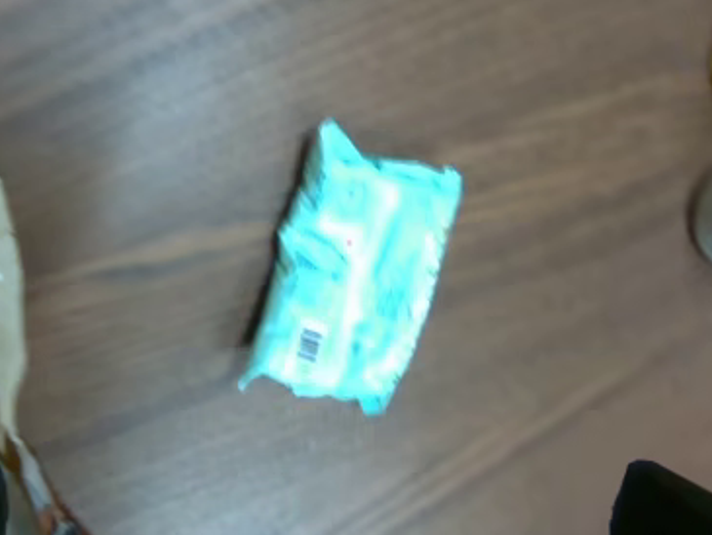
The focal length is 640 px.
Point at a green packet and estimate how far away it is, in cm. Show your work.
Location: (363, 235)
Edges: (319, 394), (386, 158)
Size in pixels = sqrt((386 - 319)^2 + (394 - 158)^2) = 245 px
Actual size ≈ 11.4 cm
Depth = focal length * actual size / size in pixels = 640 * 11.4 / 245 = 29.8 cm
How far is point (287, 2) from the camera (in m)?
0.289
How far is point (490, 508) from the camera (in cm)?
37.0
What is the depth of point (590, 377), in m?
0.377
